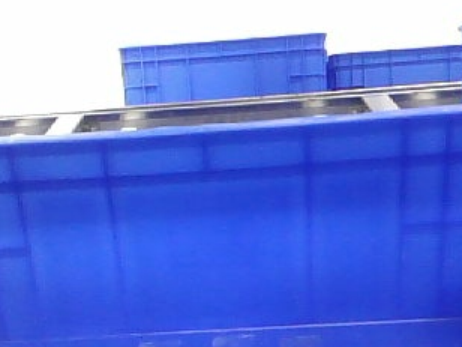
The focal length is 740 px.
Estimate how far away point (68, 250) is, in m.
0.534
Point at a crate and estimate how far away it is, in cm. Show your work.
Pixel: (287, 63)
Edges: (123, 77), (324, 62)
Size in the image = √((324 - 123)² + (77 - 62)²) = 202 px
Real size ≈ 41.8 cm
Depth = focal length · real size / size in the image = 740 · 41.8 / 202 = 153.1 cm
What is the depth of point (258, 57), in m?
1.536
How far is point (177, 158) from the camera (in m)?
0.505
